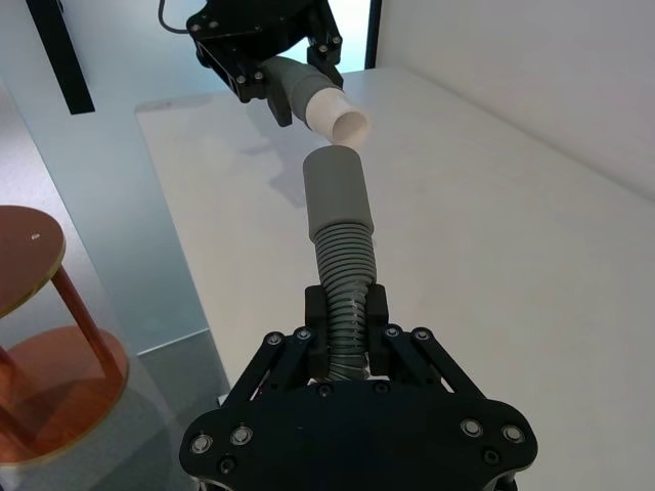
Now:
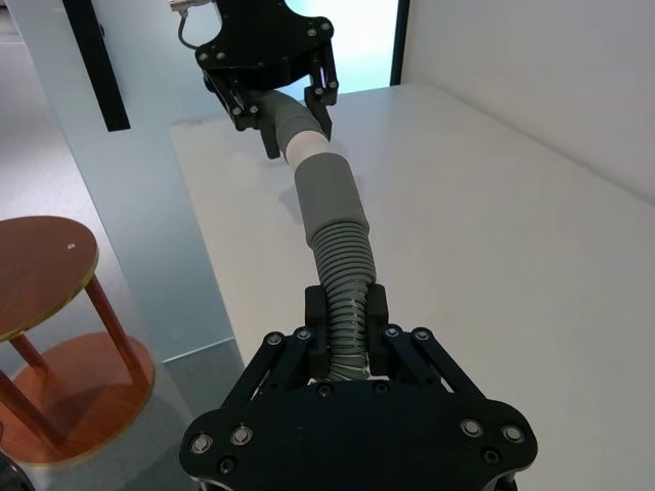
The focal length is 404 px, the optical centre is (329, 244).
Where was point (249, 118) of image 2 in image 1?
moved
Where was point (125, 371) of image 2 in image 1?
[97, 365]
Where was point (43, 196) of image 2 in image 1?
[3, 186]
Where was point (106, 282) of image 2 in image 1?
[75, 274]
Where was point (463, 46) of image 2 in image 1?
[437, 30]
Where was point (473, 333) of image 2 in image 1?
[450, 315]
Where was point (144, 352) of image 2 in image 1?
[117, 345]
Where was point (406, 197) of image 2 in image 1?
[383, 182]
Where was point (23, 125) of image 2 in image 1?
out of view
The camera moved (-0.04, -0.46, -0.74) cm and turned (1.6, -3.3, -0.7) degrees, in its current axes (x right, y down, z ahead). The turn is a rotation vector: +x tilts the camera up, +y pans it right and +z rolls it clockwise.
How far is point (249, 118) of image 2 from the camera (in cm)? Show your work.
Match in image 1: it moved, so can't triangulate
Depth ≈ 27.6 cm
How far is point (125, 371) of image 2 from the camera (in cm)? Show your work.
Match in image 1: (97, 365)
Lens distortion: small
Corrected for the turn = (97, 365) rotated by (-1.6, 3.3, 0.7) degrees = (124, 371)
Disparity in x = 124 − 125 = -1 px, too small to triangulate
Depth ≈ 124.3 cm
